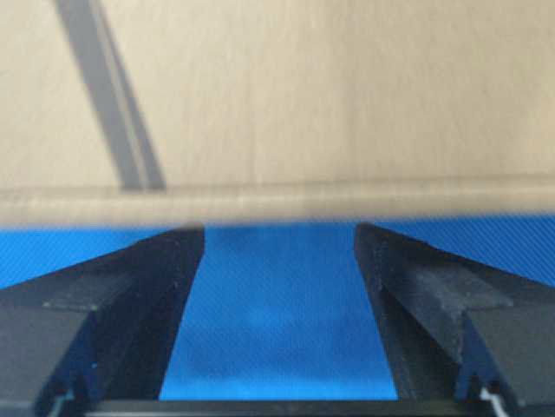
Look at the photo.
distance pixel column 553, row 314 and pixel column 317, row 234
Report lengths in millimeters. Looks like 97 millimeters.
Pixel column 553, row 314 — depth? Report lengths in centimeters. The depth is 8.8 centimeters.
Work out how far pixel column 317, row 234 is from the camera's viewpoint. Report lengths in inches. The camera is 7.1 inches from pixel column 317, row 234.
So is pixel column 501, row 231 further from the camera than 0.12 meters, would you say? Yes
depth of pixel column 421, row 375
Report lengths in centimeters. I'd estimate 12.0 centimeters.
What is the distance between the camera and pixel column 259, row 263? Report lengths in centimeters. Estimated at 18.0 centimeters.
